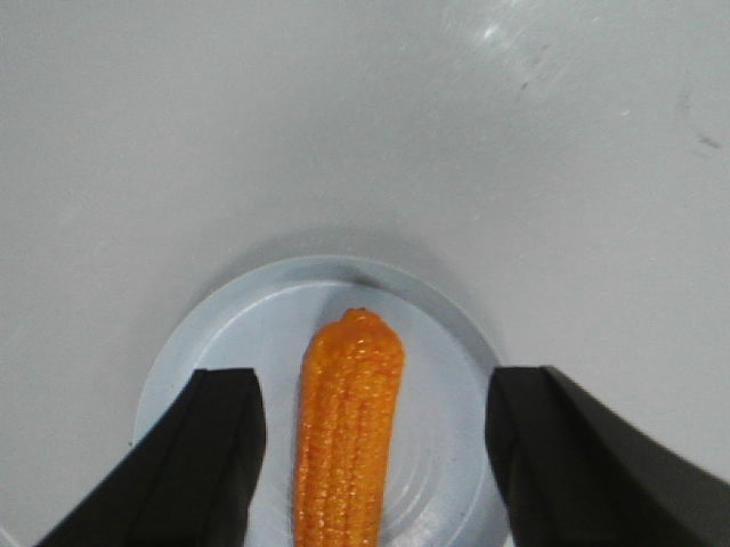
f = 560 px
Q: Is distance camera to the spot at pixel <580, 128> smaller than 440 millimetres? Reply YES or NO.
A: YES
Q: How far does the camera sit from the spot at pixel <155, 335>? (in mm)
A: Close to 286 millimetres.
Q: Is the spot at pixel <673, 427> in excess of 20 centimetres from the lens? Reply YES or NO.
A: YES
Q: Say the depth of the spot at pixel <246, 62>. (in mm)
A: That's 279 millimetres.
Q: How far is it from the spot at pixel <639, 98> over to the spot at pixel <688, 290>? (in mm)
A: Roughly 94 millimetres in a straight line.
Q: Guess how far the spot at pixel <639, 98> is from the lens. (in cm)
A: About 27.0 centimetres.
